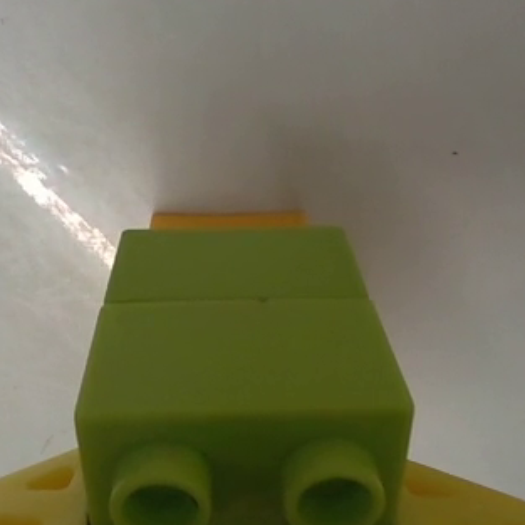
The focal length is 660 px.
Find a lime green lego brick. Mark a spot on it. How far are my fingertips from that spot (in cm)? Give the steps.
Where the fingertips would meet: at (241, 482), depth ~ 9.4 cm
Lime green lego brick: at (296, 262), depth ~ 9.0 cm
Forward = object depth - fingertip depth = 9.0 - 9.4 = -0.4 cm
Right of the fingertips ~ 0.7 cm
Down from the fingertips ~ -3.1 cm
Total distance = sqrt(forward**2 + right**2 + down**2) = sqrt((-0.4)**2 + 0.7**2 + (-3.1)**2) = 3.2 cm
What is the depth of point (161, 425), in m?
0.066
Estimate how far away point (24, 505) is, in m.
0.074
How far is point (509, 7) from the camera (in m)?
0.117
